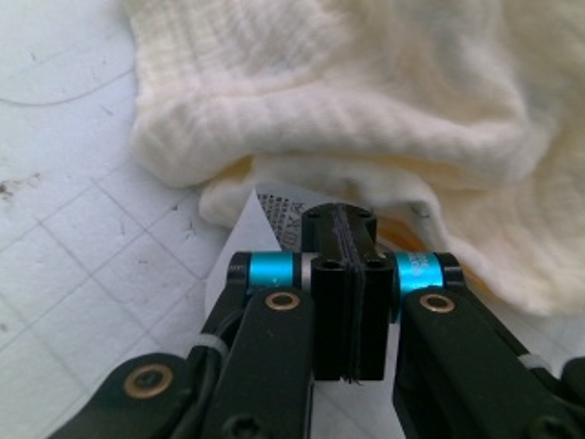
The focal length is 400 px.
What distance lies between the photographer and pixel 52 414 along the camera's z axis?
3.86 inches

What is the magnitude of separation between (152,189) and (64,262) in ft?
0.111

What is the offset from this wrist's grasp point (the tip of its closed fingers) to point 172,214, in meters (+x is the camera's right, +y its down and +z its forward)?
(-0.049, -0.009, 0.014)

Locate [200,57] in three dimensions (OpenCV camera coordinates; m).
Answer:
(-0.035, -0.061, 0.151)

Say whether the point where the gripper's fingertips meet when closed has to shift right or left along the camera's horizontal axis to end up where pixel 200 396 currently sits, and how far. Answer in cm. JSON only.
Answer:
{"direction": "left", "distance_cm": 2.4}

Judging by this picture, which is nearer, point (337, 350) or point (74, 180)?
point (337, 350)

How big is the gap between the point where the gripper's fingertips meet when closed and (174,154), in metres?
0.052

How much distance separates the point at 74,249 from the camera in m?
0.118

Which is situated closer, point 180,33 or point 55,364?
point 55,364

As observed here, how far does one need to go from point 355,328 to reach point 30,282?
0.093 meters

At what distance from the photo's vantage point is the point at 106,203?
12.7 cm

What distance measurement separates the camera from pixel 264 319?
65mm

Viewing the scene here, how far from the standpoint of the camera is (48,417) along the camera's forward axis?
0.098 meters

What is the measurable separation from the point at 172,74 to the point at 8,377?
11.2 cm

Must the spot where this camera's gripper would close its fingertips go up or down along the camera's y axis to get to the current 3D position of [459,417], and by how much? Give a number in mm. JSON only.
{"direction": "down", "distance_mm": 19}

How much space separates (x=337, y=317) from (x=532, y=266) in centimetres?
5.9

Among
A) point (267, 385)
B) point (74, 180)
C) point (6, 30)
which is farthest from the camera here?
point (6, 30)

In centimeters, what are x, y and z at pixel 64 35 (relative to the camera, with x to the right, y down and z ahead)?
(-9.1, -7.3, 15.8)

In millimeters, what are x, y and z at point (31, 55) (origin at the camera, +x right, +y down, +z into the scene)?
(-99, -62, 151)

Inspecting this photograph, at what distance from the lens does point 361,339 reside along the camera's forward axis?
7.7 cm

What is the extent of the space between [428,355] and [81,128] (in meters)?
0.133

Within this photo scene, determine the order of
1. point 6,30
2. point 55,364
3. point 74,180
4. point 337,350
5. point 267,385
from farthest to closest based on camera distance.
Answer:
1. point 6,30
2. point 74,180
3. point 55,364
4. point 337,350
5. point 267,385

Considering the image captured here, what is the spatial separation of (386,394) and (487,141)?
72mm

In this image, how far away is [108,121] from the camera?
14.1 centimetres

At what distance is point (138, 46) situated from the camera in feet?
0.525

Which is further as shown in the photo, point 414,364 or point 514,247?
point 514,247

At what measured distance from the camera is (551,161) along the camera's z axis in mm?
100
